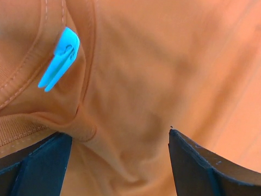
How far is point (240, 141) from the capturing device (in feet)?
0.706

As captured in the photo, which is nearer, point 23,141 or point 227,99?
point 23,141

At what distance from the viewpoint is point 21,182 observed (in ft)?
0.263

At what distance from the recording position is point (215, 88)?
0.182 m

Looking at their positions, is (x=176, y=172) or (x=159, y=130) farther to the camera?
(x=159, y=130)

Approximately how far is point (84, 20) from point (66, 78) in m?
0.036

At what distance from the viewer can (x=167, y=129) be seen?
0.168 m

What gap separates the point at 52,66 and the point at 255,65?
0.171 meters

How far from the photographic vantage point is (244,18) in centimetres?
17.2

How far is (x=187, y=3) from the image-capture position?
0.493 ft

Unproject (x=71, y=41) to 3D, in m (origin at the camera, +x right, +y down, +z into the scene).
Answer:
(-0.032, -0.031, 0.119)

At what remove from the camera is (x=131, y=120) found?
0.515 feet

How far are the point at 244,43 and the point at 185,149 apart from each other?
4.84 inches

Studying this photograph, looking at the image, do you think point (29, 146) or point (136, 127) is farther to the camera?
point (136, 127)

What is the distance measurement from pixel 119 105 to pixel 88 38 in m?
0.050

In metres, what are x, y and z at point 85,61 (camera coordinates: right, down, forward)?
(-0.027, -0.022, 0.130)

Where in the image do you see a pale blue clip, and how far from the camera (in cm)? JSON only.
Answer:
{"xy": [60, 58], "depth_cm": 11.9}

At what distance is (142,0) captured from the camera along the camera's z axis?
13.8 cm
